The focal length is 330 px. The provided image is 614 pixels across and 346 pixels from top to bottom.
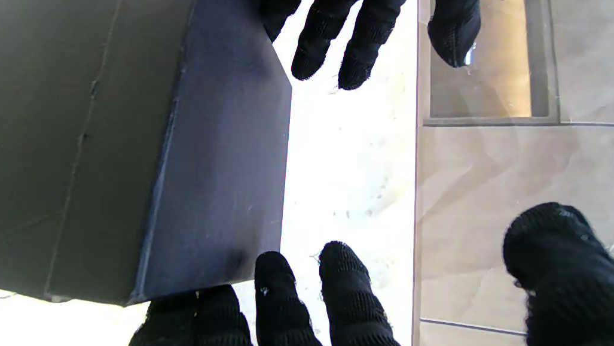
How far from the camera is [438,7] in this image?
0.134m

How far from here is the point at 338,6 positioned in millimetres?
175

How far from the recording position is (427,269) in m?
0.397

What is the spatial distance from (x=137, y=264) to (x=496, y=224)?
15.83 inches

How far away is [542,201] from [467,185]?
0.269 ft

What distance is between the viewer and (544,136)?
0.375 metres

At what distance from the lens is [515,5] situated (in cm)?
38.9

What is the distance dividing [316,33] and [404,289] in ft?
1.077

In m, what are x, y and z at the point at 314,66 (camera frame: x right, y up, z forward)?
(0.005, 0.068, 0.203)

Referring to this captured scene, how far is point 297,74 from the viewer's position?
209 millimetres

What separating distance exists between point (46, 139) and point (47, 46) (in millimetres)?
33

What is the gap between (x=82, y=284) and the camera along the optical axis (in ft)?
0.270

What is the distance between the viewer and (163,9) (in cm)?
9.5

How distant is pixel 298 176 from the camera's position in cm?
44.3

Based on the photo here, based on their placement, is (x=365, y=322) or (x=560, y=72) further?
(x=560, y=72)

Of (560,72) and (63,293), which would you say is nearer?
(63,293)

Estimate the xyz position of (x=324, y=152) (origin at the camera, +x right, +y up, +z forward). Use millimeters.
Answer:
(24, 27, 437)

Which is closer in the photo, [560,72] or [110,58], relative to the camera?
[110,58]

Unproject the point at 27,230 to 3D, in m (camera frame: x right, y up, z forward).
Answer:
(-0.074, -0.015, 0.088)

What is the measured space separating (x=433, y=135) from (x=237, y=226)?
13.33 inches

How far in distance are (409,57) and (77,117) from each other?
410mm
